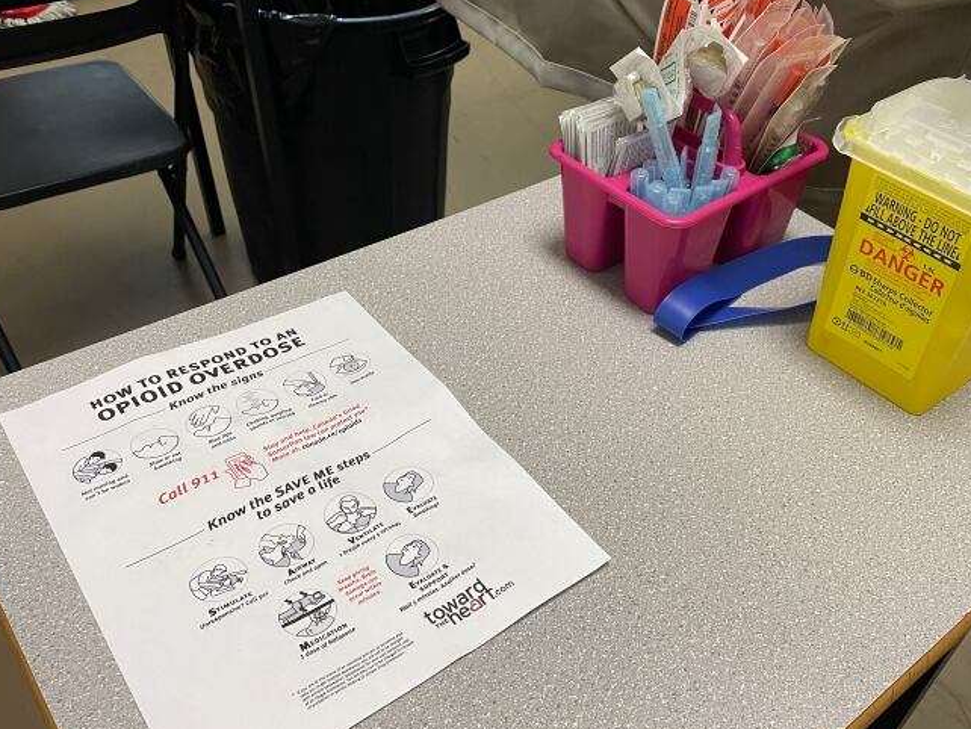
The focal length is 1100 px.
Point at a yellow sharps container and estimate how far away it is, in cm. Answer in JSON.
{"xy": [944, 232], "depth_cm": 62.2}
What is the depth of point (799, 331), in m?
0.749
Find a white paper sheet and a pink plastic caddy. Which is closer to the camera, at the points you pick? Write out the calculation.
White paper sheet: pixel (286, 534), depth: about 59.9 cm
Pink plastic caddy: pixel (676, 236), depth: about 70.5 cm
Depths: 59.9 < 70.5
Answer: white paper sheet
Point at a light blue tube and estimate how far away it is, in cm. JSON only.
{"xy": [661, 138], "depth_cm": 70.5}
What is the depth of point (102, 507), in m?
0.605
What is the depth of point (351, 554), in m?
0.593
